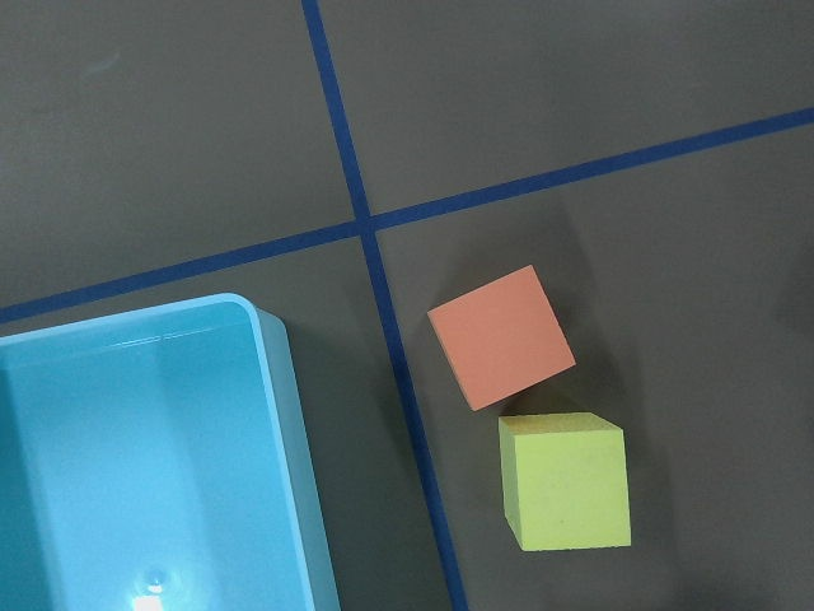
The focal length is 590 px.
Before I pick it up, is the block located at (x=501, y=337) wider than 3.5 centimeters? Answer: Yes
Farther one, the block located at (x=501, y=337) or the turquoise box? Answer: The turquoise box
Distance, the block located at (x=501, y=337) to the turquoise box located at (x=157, y=474) (cm)? Answer: 24.1 centimeters
